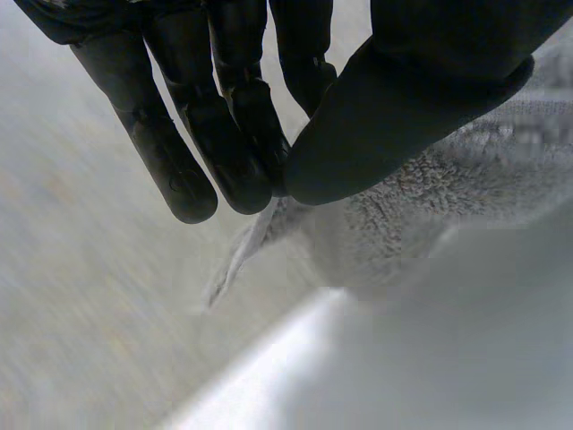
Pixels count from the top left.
* **camera depth of the point at (184, 307):** 57 centimeters
* **nearest to cam (the point at (44, 237)|the point at (341, 338)):** the point at (341, 338)
* **true distance the point at (72, 106) to the point at (52, 138):** 6 centimeters
